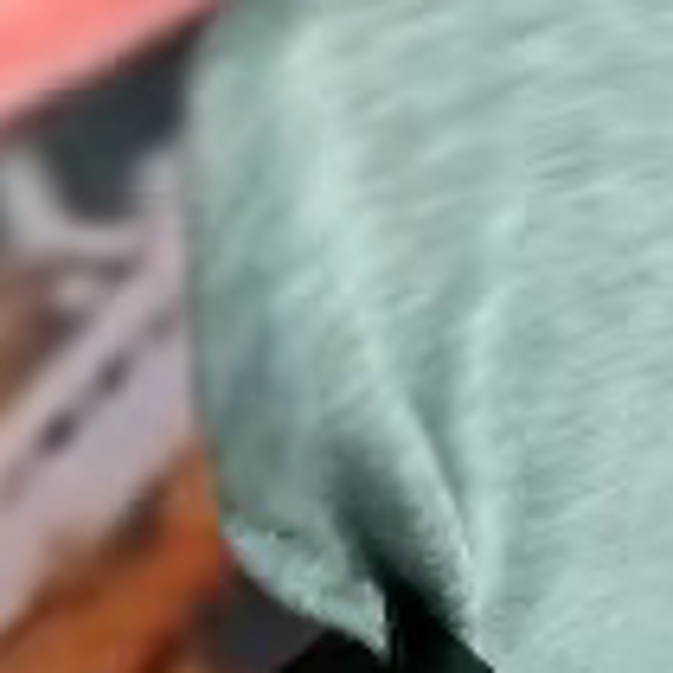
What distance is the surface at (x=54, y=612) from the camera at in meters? 0.146 metres
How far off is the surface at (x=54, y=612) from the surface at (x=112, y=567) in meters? 0.007 metres
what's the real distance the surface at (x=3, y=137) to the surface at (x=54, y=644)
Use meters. 0.053 metres
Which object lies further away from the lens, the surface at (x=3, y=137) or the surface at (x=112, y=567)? the surface at (x=112, y=567)
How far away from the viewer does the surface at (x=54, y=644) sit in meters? 0.148 metres
